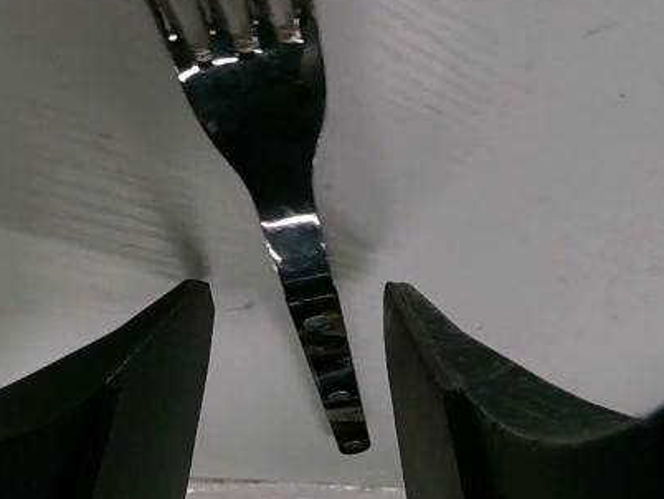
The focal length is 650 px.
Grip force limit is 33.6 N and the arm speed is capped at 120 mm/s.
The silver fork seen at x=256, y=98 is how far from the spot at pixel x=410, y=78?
27 millimetres
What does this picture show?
A shiny metal fork with a dark riveted handle lies on a pale surface, with its handle between two black gripper fingers.
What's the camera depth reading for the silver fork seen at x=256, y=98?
109 millimetres
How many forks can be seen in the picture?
There is one fork.
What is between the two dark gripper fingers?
The handle of a fork
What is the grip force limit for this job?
33.6 N
